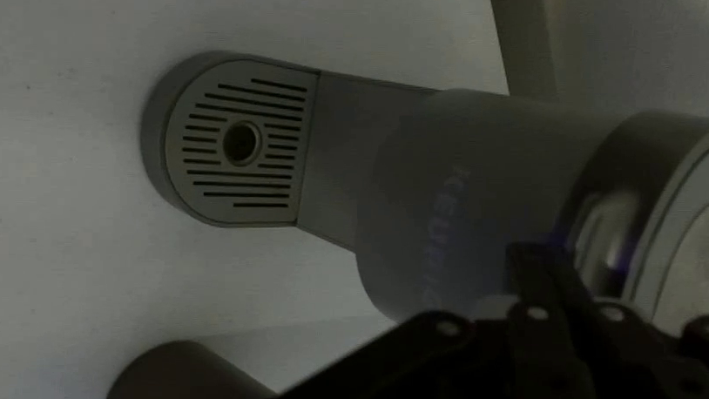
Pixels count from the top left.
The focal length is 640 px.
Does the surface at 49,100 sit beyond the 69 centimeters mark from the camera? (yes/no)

no

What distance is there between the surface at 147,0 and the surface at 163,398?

about 23.3 centimeters

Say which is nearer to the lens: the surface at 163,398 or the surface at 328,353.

the surface at 163,398

